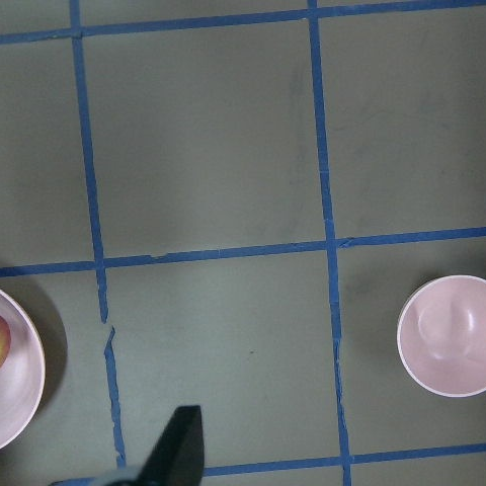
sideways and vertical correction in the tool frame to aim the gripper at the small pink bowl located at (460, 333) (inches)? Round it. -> 6 inches right and 3 inches down
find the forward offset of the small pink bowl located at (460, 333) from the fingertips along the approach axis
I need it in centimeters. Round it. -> 34 centimeters
